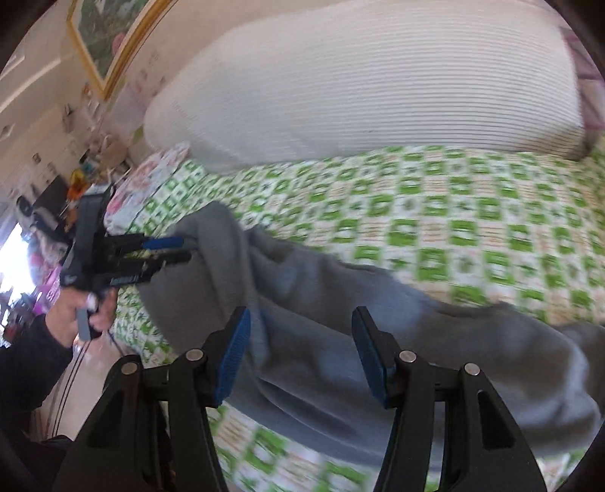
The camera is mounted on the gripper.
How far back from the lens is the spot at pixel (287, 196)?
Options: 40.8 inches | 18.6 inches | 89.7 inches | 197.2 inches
18.6 inches
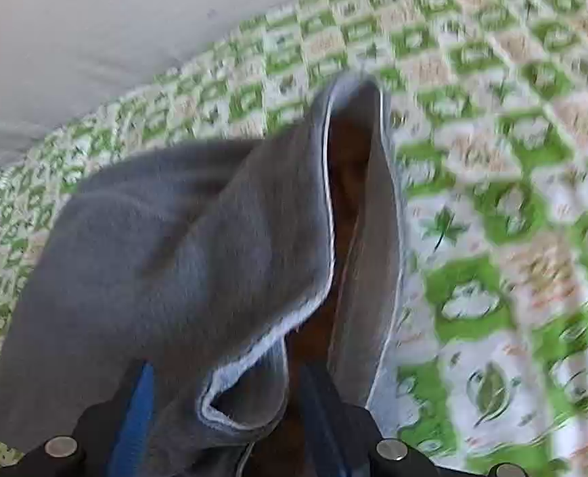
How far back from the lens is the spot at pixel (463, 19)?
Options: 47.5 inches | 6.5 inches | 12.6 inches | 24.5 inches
12.6 inches
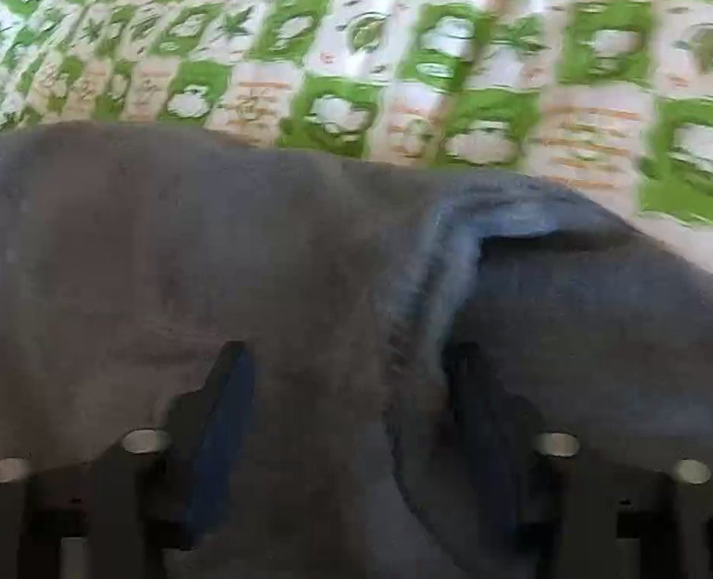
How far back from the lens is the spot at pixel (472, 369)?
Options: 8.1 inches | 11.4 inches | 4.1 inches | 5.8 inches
4.1 inches
